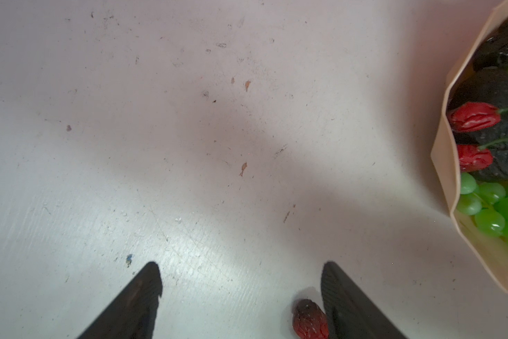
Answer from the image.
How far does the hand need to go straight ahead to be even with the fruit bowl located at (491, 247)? Around 8.5 cm forward.
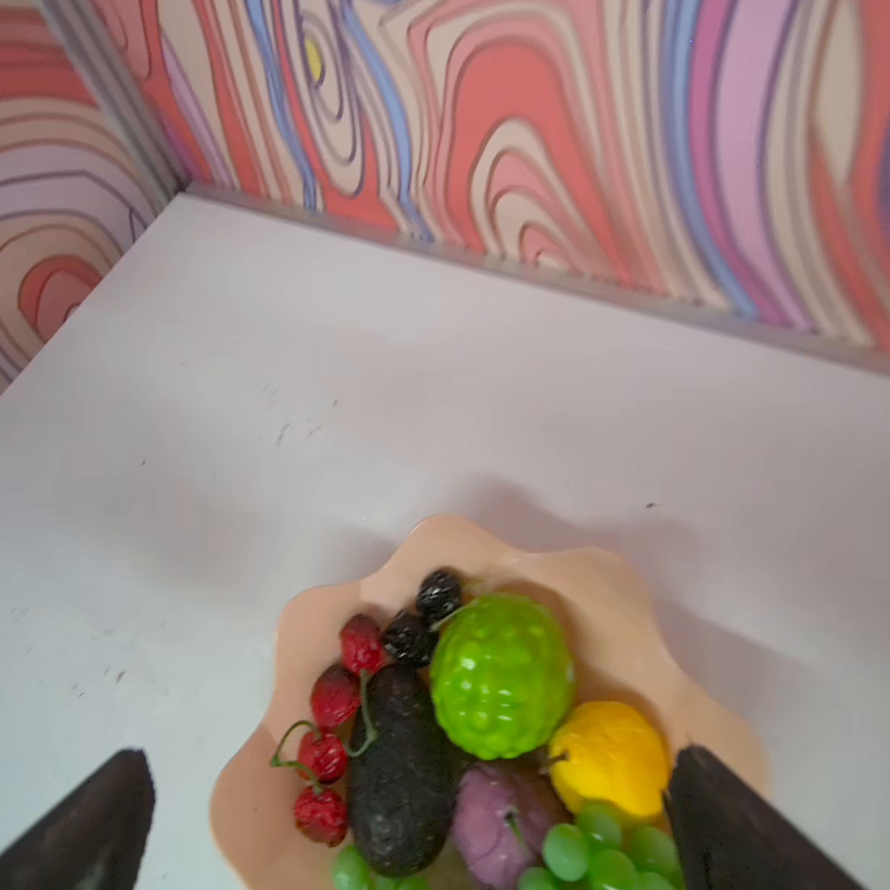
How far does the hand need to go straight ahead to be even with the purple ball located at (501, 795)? Around 9.8 cm forward.
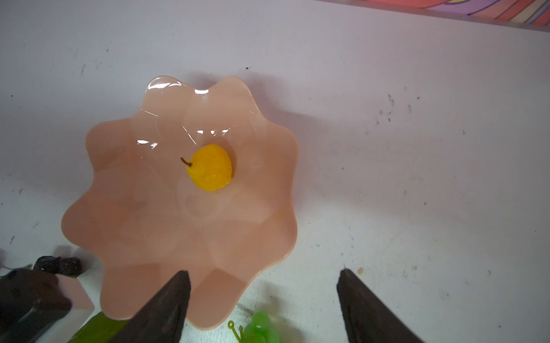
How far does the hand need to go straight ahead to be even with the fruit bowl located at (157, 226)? Around 12.6 cm forward.
